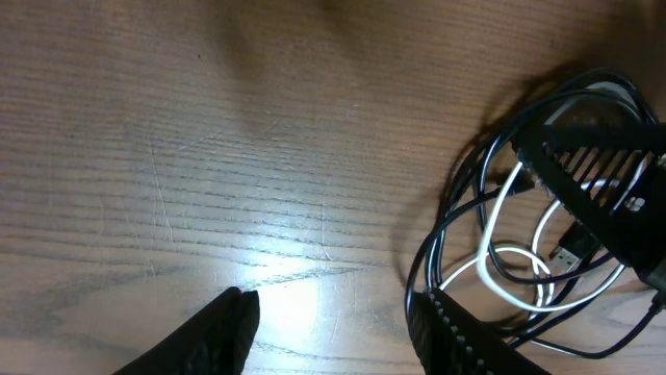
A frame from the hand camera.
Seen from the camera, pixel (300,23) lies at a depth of 16.0 cm.
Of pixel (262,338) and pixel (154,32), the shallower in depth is pixel (154,32).
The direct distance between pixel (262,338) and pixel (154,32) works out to 18.3 cm.
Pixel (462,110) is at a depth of 19.1 cm.
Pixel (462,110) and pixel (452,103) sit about 0.8 cm from each other.
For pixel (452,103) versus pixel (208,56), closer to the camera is pixel (208,56).
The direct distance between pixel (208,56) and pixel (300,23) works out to 4.6 cm.
